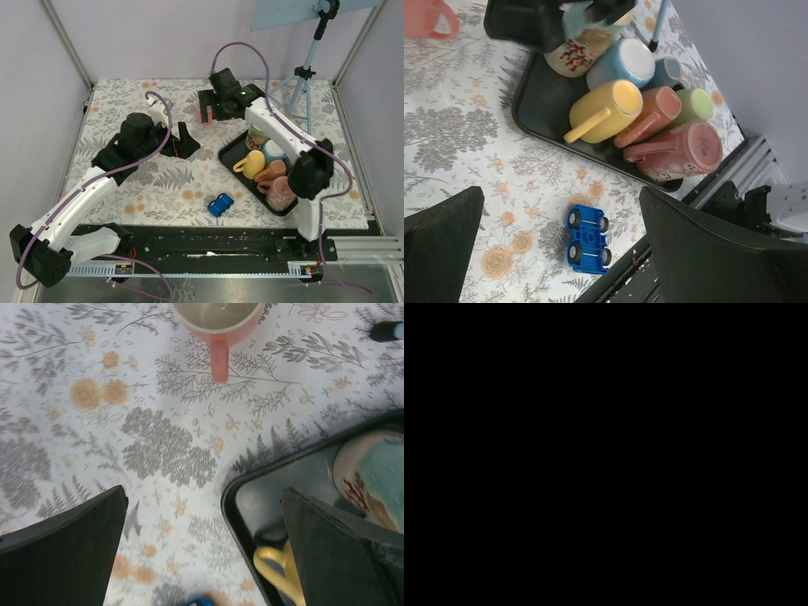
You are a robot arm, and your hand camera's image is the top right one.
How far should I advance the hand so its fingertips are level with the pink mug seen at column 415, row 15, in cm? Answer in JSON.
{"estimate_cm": 24.5}

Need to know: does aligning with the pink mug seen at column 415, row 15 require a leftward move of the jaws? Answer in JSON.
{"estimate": true}

